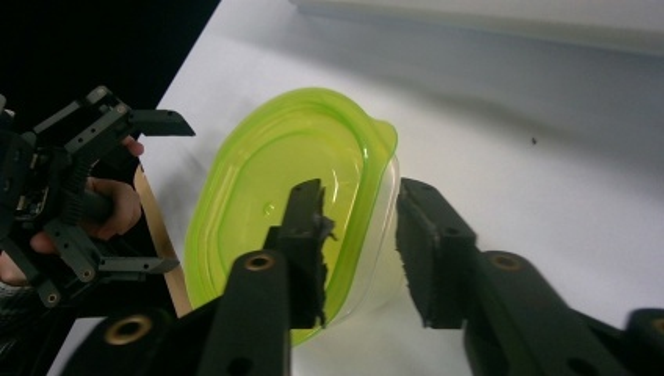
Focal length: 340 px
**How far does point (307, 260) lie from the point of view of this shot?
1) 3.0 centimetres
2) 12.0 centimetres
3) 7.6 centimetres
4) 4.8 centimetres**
3

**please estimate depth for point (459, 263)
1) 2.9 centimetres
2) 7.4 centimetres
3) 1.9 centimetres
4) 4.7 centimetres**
2

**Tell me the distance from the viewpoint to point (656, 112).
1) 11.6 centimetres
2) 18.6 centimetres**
1

